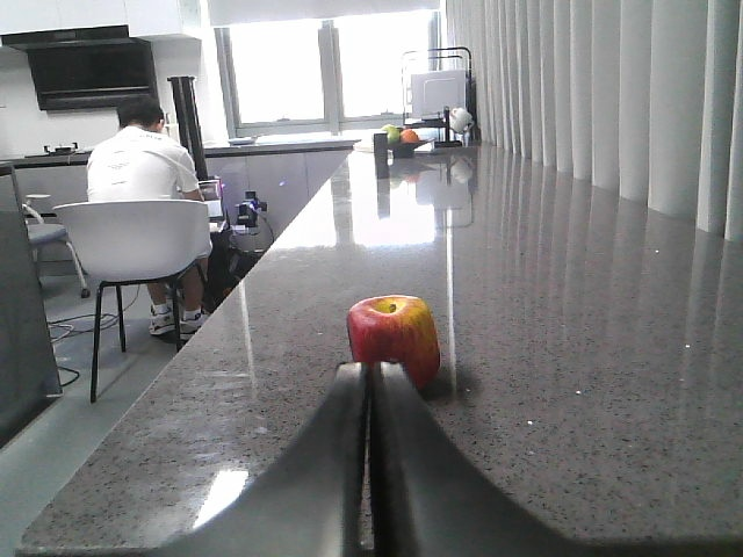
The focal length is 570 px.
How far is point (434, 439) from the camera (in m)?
0.090
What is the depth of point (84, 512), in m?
0.315
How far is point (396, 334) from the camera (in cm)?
39.1
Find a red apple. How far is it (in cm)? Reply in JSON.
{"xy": [390, 327], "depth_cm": 39.3}
